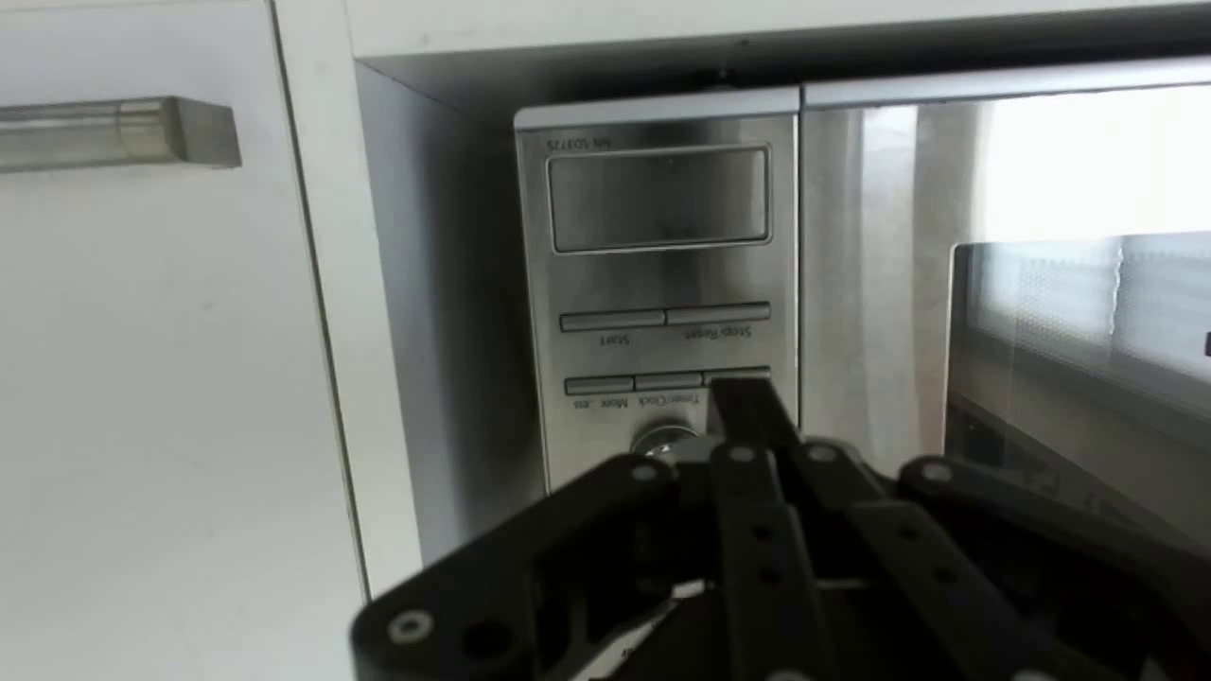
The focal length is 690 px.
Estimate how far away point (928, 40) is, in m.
0.22
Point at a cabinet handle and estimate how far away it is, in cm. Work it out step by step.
Location: (175, 132)
Edge pixels: (119, 99), (120, 166)
Span in pixels = √((120 − 119)² + (166 − 99)²) = 67 px
Real span ≈ 1.5 cm
Depth = focal length × real span / span in pixels = 690 × 1.5 / 67 = 15.4 cm
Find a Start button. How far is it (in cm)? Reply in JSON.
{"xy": [613, 323], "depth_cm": 22.2}
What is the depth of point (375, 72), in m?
0.21
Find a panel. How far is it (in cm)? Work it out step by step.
Location: (662, 280)
Edge pixels: (654, 100), (678, 419)
Span in pixels = √((678 − 654)² + (419 − 100)²) = 320 px
Real span ≈ 10.1 cm
Depth = focal length × real span / span in pixels = 690 × 10.1 / 320 = 21.8 cm
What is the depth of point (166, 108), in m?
0.17
